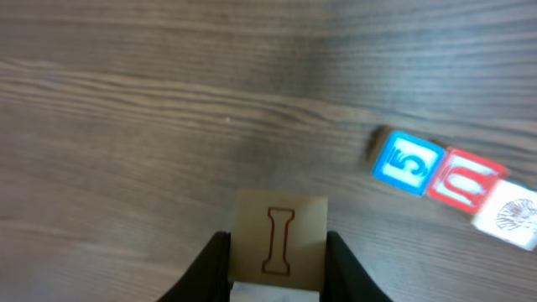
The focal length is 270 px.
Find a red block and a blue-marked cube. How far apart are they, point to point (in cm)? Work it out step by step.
Red block: pixel (468, 174), depth ≈ 14.5 cm
Blue-marked cube: pixel (411, 158), depth ≈ 15.1 cm
Offset in the image plane ≈ 2.9 cm
Depth offset = 15.1 − 14.5 = 0.6 cm
Distance = √(offset in the image plane² + depth offset²) = √(2.9² + 0.6²) = 3.0 cm
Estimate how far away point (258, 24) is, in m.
0.187
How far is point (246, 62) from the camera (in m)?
0.194
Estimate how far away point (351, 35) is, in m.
0.173
